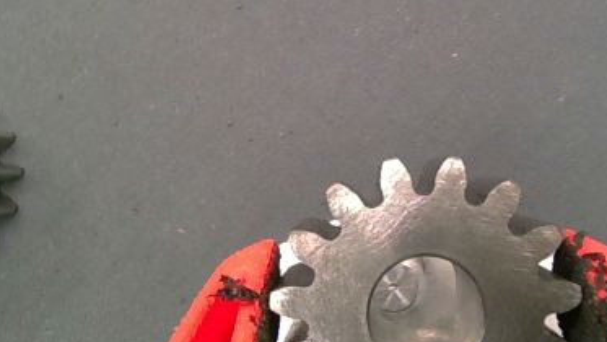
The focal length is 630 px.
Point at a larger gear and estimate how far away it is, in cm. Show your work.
Position in the image: (388, 248)
Opposite edges: (271, 299), (545, 328)
Span in pixels = √((545 - 271)² + (328 - 299)²) = 276 px
True span ≈ 3.5 cm
Depth = focal length × true span / span in pixels = 630 × 3.5 / 276 = 8.0 cm
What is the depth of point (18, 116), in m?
0.173
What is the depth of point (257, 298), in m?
0.080
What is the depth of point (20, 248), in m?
0.170
